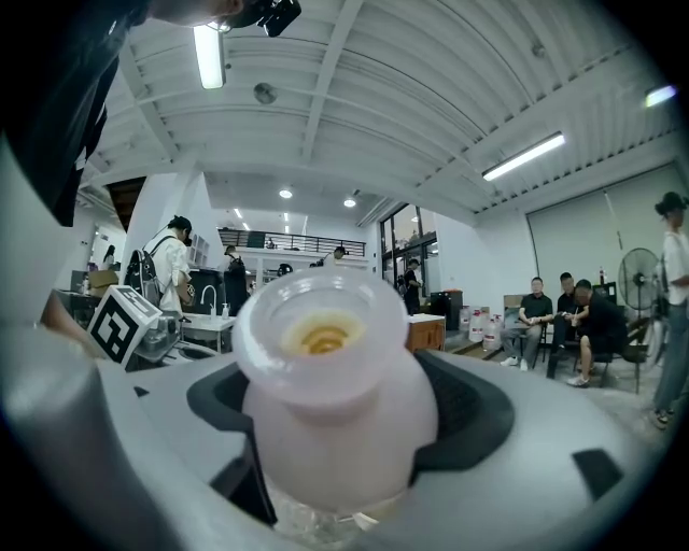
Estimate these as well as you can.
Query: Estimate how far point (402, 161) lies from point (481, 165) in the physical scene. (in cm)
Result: 118.0
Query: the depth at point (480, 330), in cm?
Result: 224.9
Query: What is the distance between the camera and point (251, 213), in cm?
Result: 730.4
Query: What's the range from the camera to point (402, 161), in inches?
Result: 76.5
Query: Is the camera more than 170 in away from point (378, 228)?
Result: yes
